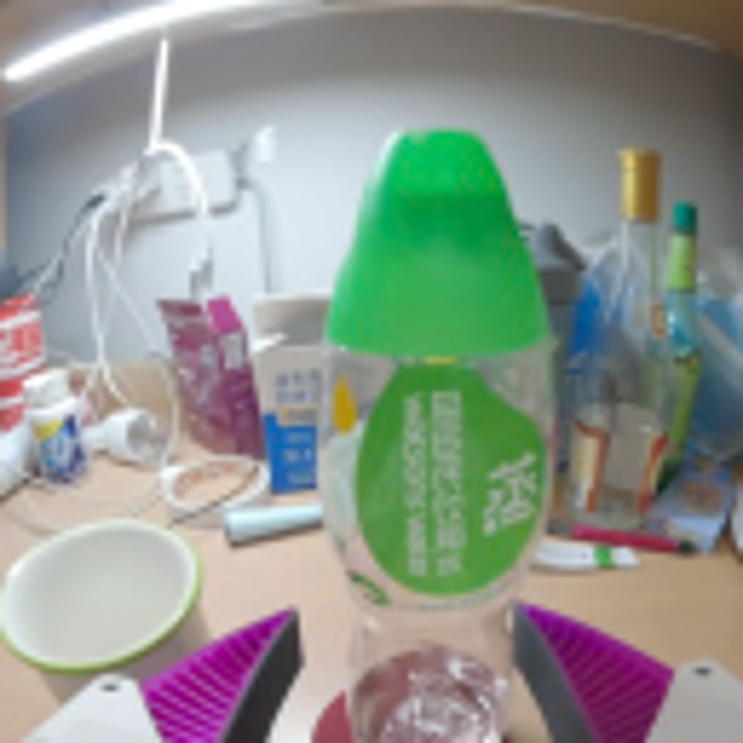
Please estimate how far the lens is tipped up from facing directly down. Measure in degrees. 73
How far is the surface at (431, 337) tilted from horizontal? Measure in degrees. 76
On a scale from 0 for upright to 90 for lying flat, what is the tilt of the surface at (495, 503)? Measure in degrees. 7
